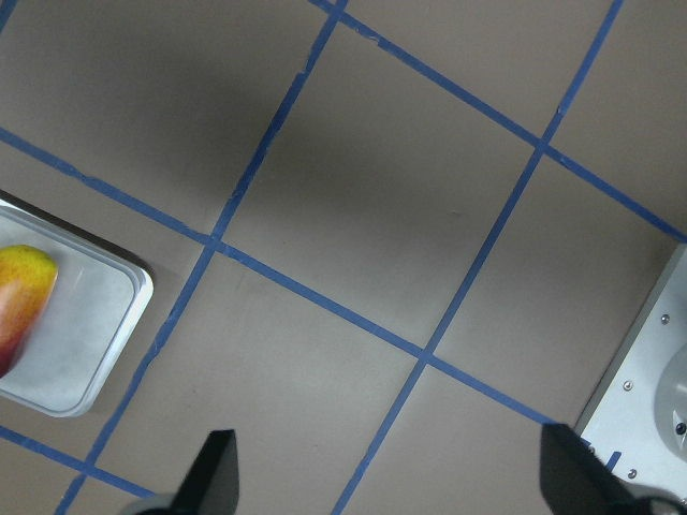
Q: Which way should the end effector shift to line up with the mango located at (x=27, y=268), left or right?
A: left
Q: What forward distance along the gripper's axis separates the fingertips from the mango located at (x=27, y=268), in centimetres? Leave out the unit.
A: 23
